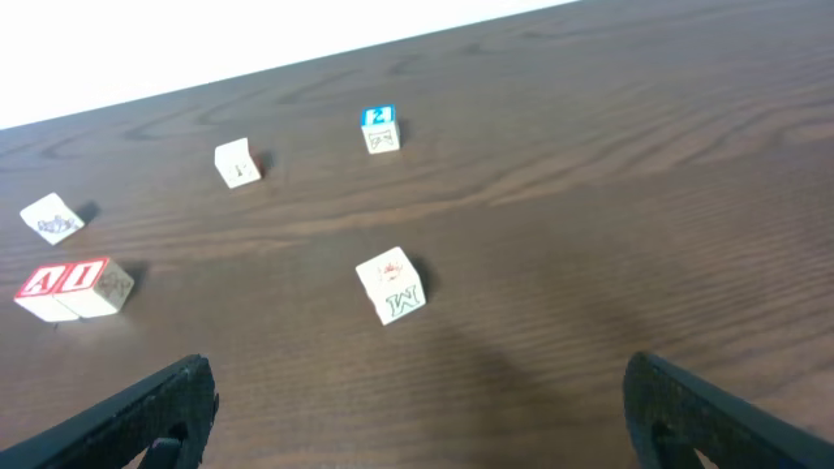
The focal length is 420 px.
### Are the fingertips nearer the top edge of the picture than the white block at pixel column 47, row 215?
no

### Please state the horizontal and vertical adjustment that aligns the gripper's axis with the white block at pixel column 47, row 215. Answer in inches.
left 12.6 in, then down 2.6 in

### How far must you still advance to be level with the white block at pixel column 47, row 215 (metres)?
0.264 m

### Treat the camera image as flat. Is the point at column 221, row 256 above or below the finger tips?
above

